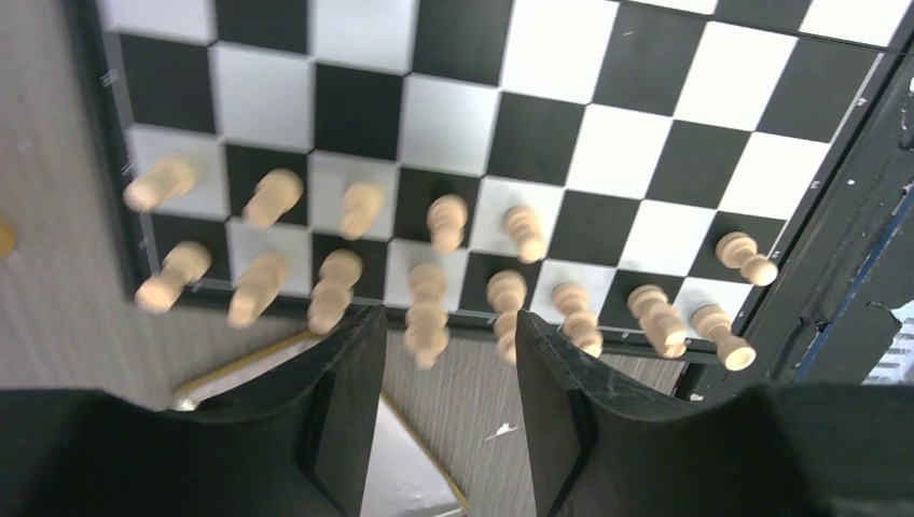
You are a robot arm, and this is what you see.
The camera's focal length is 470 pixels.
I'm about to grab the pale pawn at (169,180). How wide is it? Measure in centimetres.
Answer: 1.4 cm
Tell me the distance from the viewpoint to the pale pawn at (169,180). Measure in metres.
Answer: 0.179 m
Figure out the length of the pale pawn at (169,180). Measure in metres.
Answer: 0.029 m
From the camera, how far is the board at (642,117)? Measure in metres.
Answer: 0.186 m
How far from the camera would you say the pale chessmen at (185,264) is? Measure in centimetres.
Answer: 20.1 cm
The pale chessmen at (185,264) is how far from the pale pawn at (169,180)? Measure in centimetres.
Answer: 4.0 cm
